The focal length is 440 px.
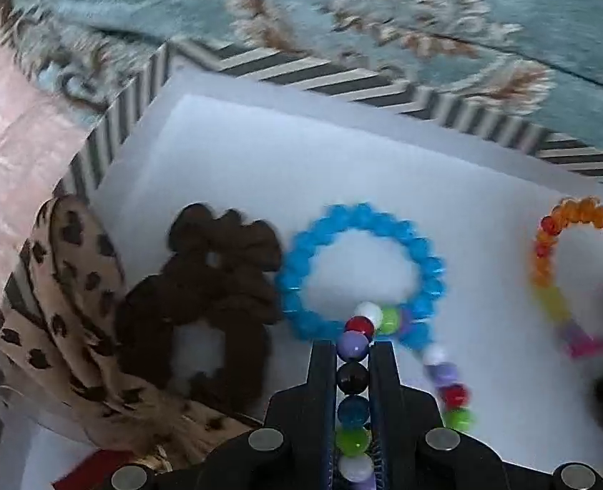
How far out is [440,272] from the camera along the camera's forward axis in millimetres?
168

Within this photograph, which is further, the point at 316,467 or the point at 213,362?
the point at 213,362

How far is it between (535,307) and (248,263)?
121 mm

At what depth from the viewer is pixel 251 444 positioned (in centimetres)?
7.7

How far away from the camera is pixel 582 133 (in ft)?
0.711

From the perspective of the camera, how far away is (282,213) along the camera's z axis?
0.180 meters

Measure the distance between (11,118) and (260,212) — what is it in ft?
0.531

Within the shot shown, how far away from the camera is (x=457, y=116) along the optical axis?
182 mm

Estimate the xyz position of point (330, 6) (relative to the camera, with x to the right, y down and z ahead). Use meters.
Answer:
(0.014, -0.136, 0.226)

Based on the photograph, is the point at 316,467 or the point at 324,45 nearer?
the point at 316,467

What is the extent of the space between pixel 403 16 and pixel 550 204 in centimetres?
13.1

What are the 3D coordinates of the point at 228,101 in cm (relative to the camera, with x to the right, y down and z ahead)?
(-3.6, -6.9, 20.4)

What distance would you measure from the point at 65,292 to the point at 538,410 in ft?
0.561

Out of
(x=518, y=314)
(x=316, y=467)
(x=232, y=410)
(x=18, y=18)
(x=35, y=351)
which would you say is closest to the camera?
(x=316, y=467)

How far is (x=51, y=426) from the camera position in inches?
5.02

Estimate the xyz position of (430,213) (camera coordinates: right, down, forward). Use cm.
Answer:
(5.6, -1.4, 18.6)

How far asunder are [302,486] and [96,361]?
7.2cm

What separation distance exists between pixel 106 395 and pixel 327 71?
153 mm

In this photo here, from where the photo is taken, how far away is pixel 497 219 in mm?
188

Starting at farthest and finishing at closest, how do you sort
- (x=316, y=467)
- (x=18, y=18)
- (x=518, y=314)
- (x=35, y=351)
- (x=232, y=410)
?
(x=18, y=18), (x=518, y=314), (x=232, y=410), (x=35, y=351), (x=316, y=467)

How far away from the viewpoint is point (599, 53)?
204 mm

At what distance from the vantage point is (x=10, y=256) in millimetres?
161

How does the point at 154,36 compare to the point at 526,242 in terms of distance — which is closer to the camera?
the point at 526,242
